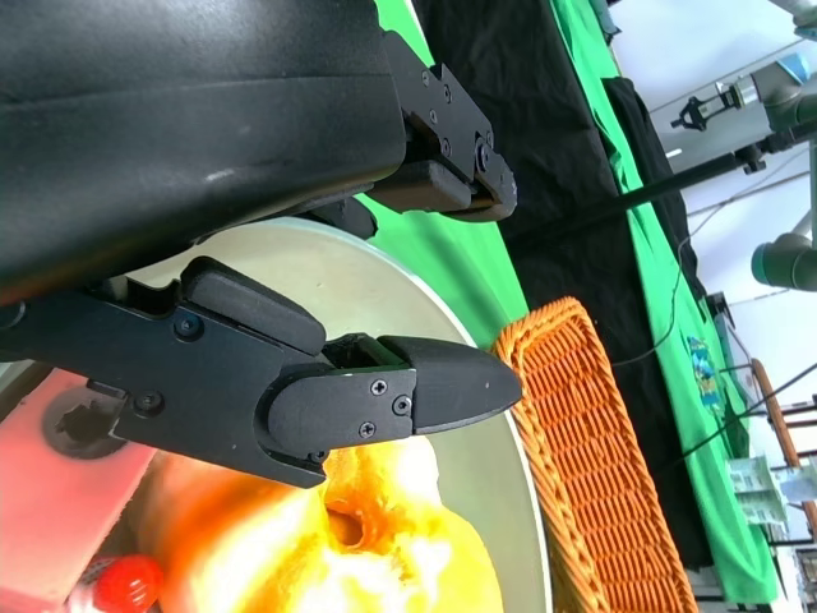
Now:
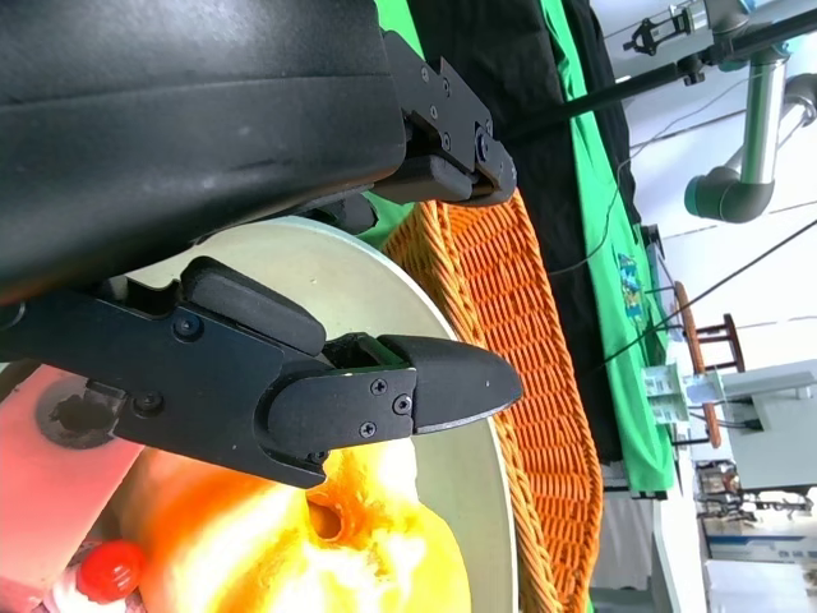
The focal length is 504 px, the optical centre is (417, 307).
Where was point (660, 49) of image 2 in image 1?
[710, 124]
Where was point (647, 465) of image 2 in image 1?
[744, 573]
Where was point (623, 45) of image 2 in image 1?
[671, 123]
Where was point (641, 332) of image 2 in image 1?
[721, 421]
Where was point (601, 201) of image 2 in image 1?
[665, 286]
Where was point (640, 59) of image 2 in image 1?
[690, 134]
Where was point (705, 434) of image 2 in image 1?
[807, 534]
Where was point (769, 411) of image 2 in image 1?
out of view
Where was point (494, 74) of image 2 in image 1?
[546, 171]
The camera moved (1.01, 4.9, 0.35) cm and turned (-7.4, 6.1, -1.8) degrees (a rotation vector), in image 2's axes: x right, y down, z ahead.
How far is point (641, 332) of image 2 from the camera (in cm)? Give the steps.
Match in image 1: (721, 421)
Lens distortion: small
Without the rotation = (721, 421) rotated by (7.4, -6.1, 1.8) degrees = (644, 358)
Parallax in y = 358 - 332 = 26 px
Pixels from centre = 358 - 307 = 51 px
Depth = (focal length · move down - pixels from centre · move ahead) / parallax = (504 · 4.9 - 51 · 0.35) / 26 = (2469.6 - 17.85) / 26 = 2451.75 / 26 = 94.3 cm
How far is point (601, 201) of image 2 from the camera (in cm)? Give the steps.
Match in image 1: (665, 286)
Lens distortion: small
Without the rotation = (665, 286) rotated by (7.4, -6.1, 1.8) degrees = (606, 229)
Parallax in y = 229 - 201 = 28 px
Pixels from centre = 229 - 307 = -78 px
Depth = (focal length · move down - pixels from centre · move ahead) / parallax = (504 · 4.9 - (-78) · 0.35) / 28 = (2469.6 - (-27.3)) / 28 = 2496.9 / 28 = 89.2 cm
